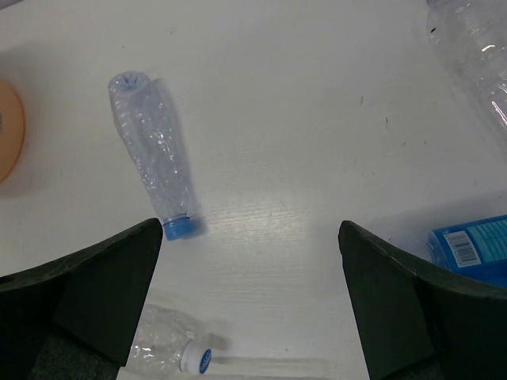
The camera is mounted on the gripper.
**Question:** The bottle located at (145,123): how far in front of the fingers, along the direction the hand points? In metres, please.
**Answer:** 0.252 m

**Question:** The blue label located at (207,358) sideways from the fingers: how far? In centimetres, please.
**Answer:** Left 5.1 cm

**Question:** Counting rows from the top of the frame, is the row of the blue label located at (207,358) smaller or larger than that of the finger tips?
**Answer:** Larger

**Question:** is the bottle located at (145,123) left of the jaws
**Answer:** Yep

